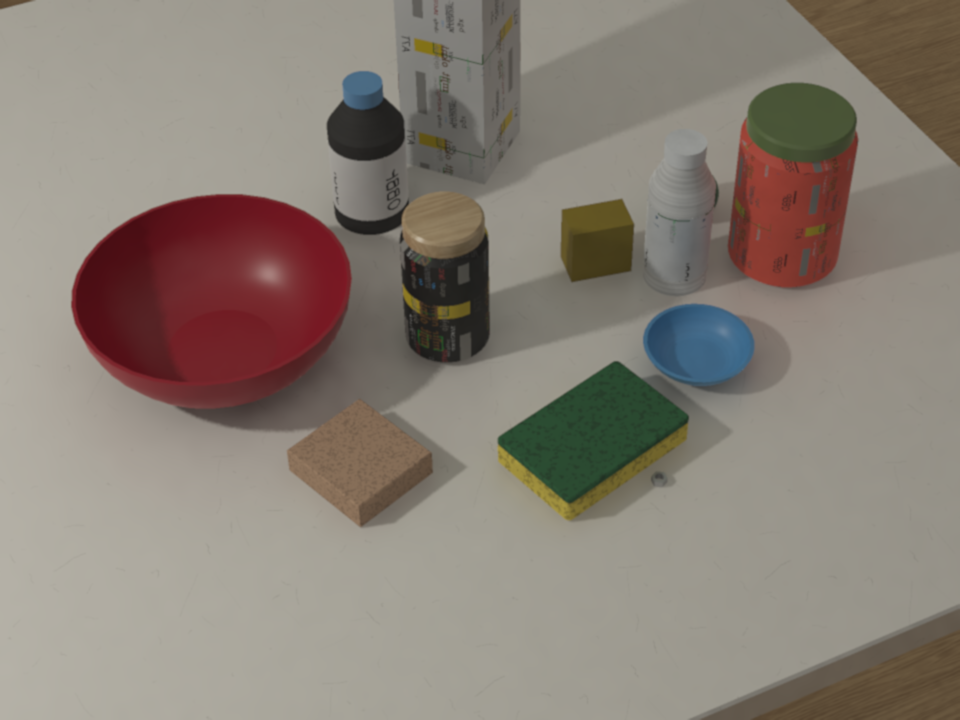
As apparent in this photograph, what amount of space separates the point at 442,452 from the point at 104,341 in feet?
0.84

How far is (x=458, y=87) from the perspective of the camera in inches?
54.14

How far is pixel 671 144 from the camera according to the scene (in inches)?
49.79

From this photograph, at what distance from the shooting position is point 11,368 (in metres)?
1.30

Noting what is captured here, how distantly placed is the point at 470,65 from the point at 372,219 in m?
0.14

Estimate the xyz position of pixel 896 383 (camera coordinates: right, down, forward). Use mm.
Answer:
(297, 17, 1275)

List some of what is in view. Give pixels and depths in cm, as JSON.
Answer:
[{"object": "bottle", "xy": [367, 157], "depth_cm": 133.9}, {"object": "jar", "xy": [792, 184], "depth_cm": 126.8}]

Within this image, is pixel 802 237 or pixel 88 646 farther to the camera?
pixel 802 237

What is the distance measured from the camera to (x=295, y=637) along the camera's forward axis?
1128mm

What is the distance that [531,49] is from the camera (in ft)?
5.13

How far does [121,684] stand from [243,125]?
0.56 m

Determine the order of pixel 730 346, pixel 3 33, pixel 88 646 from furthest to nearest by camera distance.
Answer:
1. pixel 3 33
2. pixel 730 346
3. pixel 88 646

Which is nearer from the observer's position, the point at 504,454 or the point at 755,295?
the point at 504,454

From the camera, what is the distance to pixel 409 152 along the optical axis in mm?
1444

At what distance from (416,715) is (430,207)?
0.35m

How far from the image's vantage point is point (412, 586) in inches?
45.45

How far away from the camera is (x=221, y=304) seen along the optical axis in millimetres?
1334

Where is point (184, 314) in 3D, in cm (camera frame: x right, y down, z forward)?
(-22.0, -3.4, 132.7)
